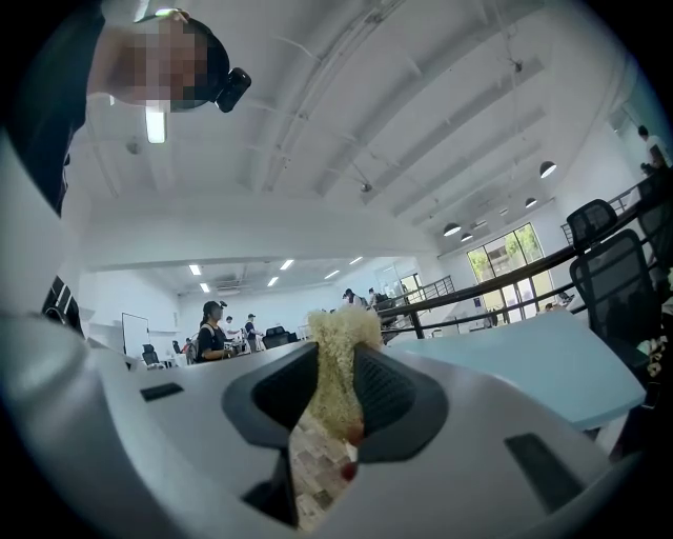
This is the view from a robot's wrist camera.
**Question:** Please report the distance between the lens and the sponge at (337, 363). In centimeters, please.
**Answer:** approximately 9.3 centimeters

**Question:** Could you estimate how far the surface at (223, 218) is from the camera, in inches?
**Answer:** approximately 77.4 inches

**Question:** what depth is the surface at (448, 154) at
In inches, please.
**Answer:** approximately 111.2 inches

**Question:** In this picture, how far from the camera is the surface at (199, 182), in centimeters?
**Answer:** approximately 196.2 centimeters

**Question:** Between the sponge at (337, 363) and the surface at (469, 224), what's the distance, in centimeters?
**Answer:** approximately 764.5 centimeters

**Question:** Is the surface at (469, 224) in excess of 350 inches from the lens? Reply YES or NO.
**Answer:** NO

